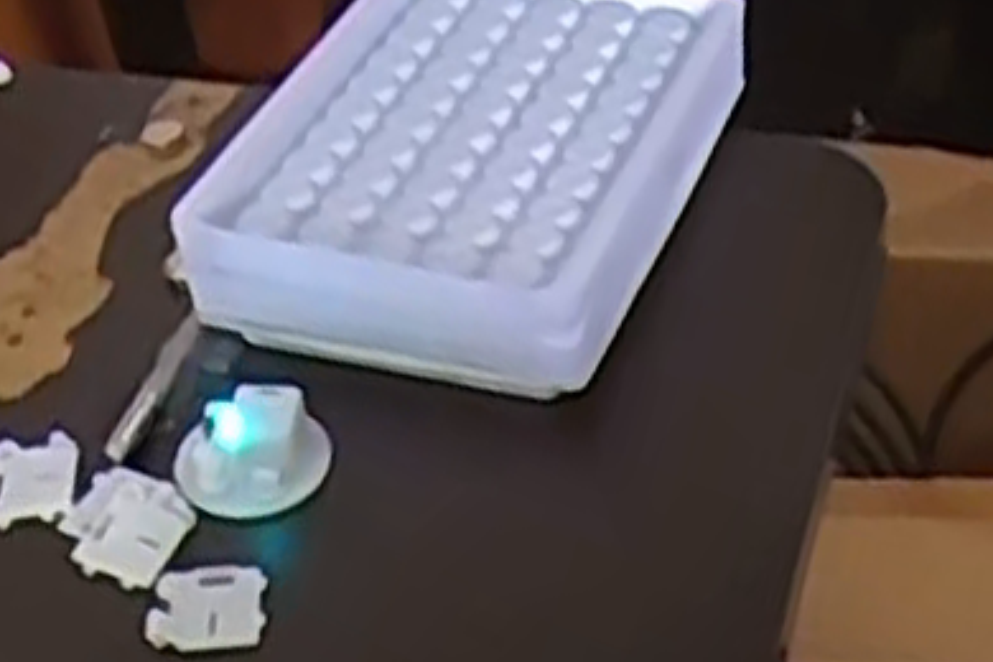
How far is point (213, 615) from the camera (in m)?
0.342
